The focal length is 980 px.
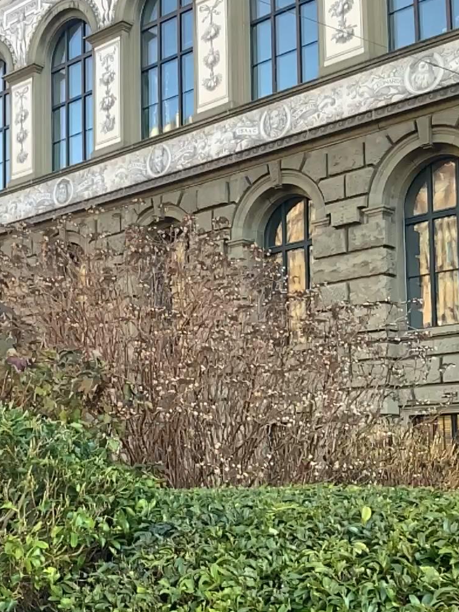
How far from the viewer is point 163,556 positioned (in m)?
3.93

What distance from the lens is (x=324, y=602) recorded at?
10.7ft

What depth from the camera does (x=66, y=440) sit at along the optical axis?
457 centimetres

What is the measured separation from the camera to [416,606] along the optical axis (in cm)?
305

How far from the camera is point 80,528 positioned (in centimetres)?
415

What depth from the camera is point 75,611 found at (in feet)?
12.1

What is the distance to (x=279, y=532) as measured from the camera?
3.90 m
